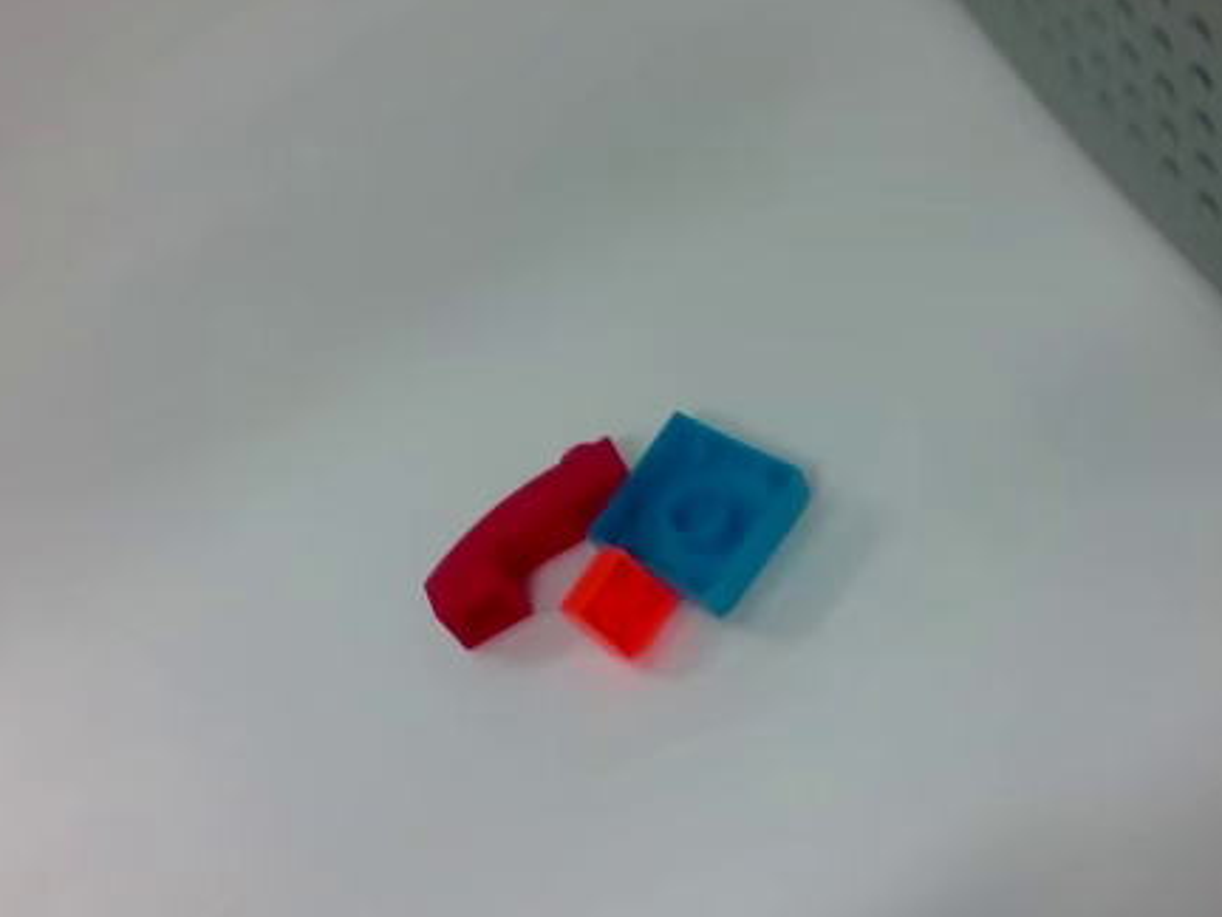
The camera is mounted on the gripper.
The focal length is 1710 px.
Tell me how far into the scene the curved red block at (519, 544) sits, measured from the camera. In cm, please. Its depth is about 34.5 centimeters.
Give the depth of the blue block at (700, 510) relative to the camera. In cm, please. It's 33.6 centimeters away.
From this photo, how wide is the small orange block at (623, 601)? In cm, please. About 1.9 centimeters, judging by the image.
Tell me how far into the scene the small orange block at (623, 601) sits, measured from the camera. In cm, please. Depth: 33.0 centimeters.
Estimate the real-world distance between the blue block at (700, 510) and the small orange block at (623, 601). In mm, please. Roughly 24 millimeters in a straight line.
